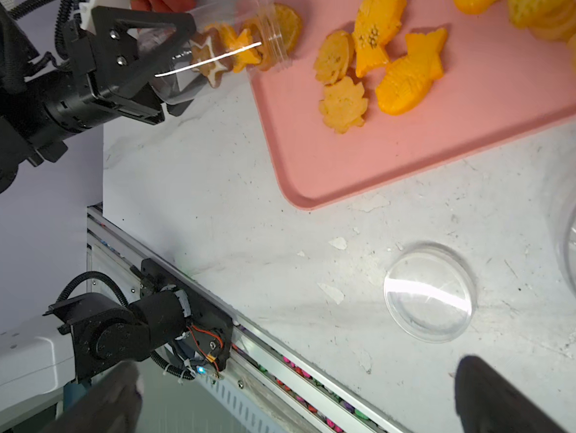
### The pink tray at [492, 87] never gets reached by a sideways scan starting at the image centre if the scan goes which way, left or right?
left

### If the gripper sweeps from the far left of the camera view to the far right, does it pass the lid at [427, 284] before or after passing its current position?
after

